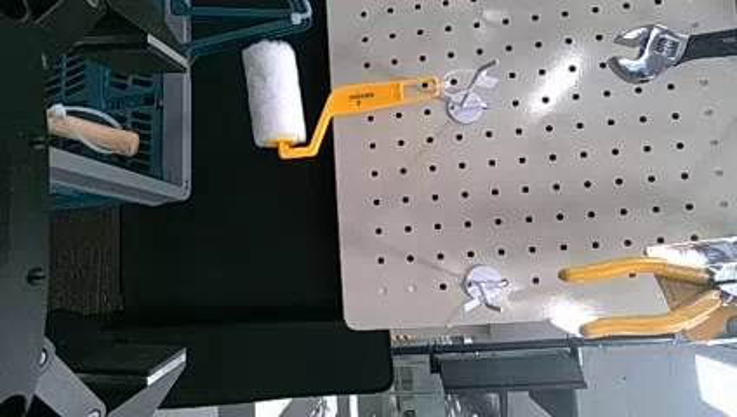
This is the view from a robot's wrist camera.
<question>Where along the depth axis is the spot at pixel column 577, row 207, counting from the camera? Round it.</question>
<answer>35 centimetres</answer>
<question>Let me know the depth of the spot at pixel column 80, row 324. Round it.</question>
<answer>37 centimetres</answer>
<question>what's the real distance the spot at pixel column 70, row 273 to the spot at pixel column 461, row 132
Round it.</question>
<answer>43 centimetres</answer>
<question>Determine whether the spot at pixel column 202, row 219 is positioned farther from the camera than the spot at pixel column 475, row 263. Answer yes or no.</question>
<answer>yes</answer>
